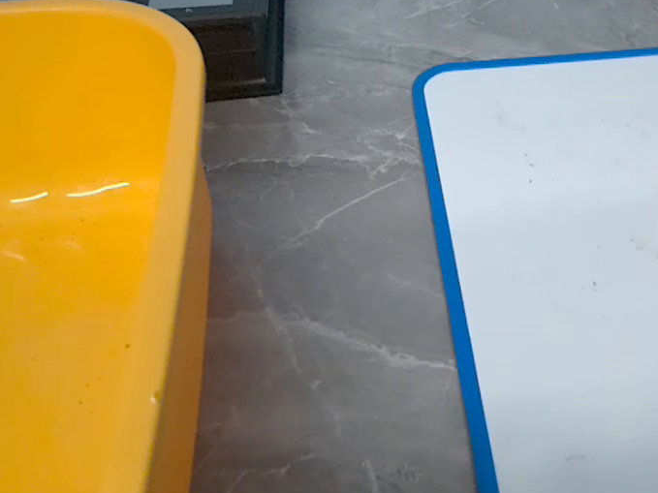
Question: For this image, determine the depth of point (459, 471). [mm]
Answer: 188 mm

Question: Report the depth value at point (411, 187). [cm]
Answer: 27.0 cm

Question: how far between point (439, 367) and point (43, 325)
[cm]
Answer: 13.2 cm

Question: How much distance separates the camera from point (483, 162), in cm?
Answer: 27.2 cm

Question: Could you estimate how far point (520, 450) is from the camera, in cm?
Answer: 18.6 cm

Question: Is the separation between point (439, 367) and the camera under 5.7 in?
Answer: no

